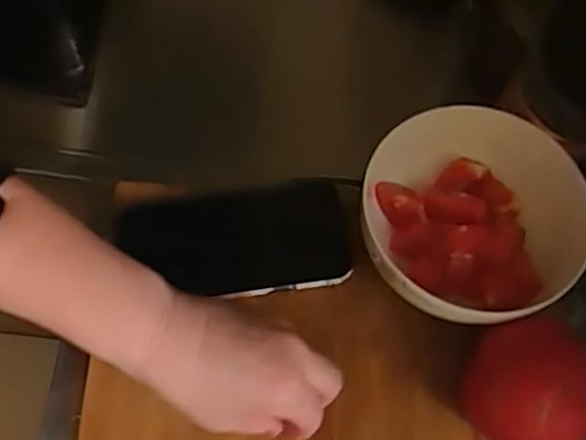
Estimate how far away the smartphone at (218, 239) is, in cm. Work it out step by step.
Edge pixels: (114, 244), (345, 212)
Physical size across the view ≈ 16.5 cm
Size in pixels = sqrt((345 - 114)^2 + (244 - 212)^2) = 233 px
Focal length ≈ 650 px
Distance = focal length * physical size / size in pixels = 650 * 16.5 / 233 = 46.0 cm
